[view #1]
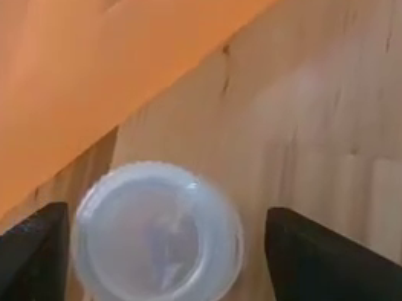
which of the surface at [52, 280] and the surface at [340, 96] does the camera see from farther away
the surface at [340, 96]
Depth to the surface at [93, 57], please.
174 millimeters
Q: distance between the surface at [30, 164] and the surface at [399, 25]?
130 millimeters
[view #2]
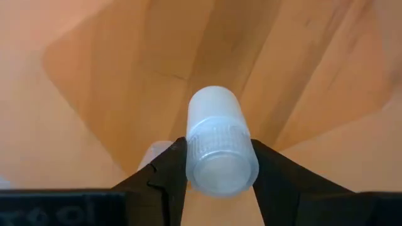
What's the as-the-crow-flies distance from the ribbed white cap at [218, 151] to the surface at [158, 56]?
99 millimeters
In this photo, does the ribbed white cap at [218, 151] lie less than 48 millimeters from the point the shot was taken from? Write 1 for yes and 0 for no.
0
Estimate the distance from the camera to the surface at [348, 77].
158 millimeters
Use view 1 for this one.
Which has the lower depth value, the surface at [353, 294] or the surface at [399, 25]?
the surface at [353, 294]
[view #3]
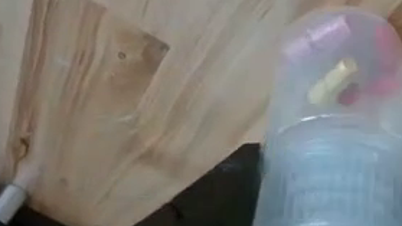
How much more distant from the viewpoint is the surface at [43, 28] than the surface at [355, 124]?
78 millimeters
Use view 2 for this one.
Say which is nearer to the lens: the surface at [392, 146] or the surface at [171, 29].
the surface at [171, 29]
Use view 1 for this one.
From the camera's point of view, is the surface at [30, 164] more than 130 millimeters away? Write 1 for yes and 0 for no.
1
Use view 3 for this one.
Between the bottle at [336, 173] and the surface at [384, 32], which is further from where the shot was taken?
the surface at [384, 32]
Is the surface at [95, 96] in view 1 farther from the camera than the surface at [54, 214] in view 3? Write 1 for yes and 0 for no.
0
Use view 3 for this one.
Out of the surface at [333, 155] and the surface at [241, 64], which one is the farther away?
the surface at [241, 64]
